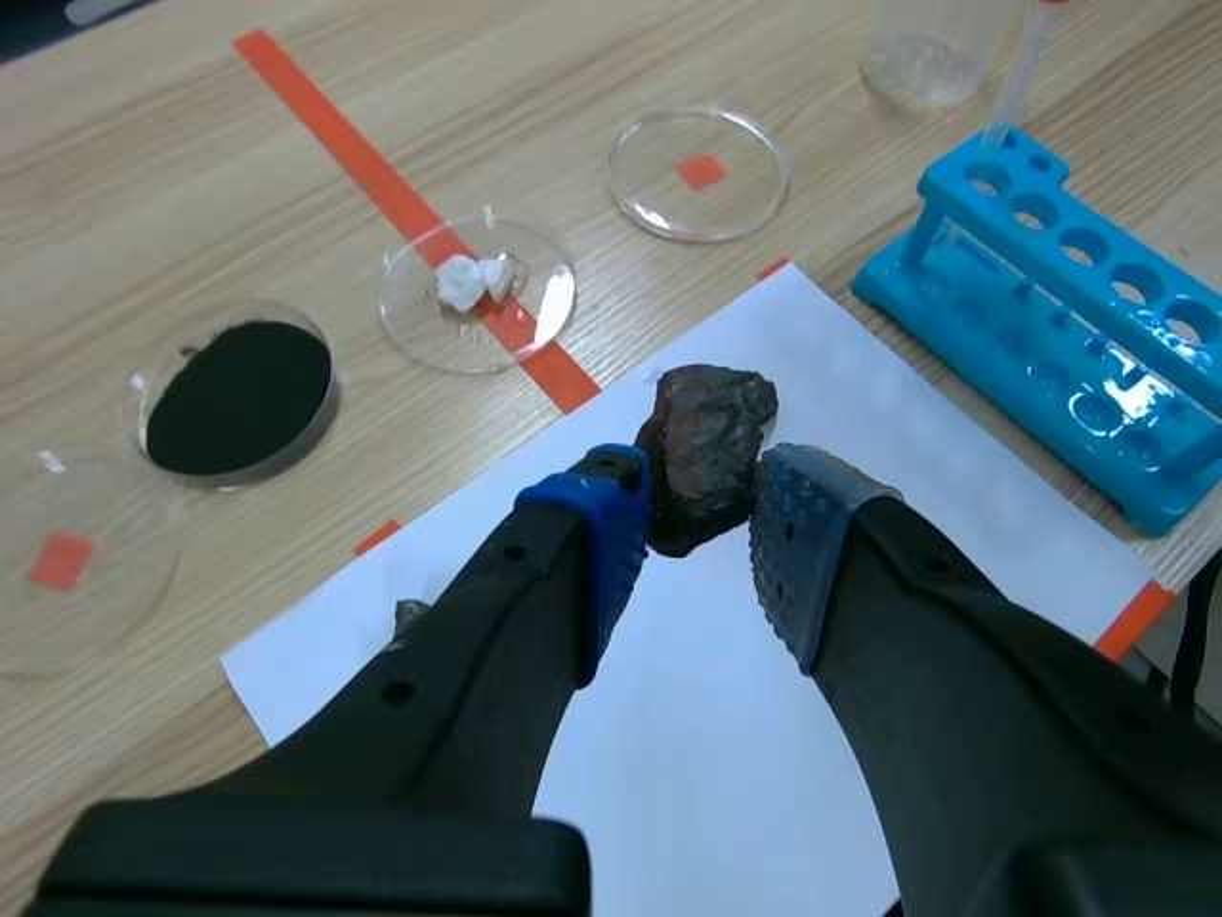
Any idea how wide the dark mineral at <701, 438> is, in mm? Somewhere near 23 mm.
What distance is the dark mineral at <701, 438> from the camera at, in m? It's 0.131 m away.
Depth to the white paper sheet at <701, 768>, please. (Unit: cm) The depth is 25.8 cm.
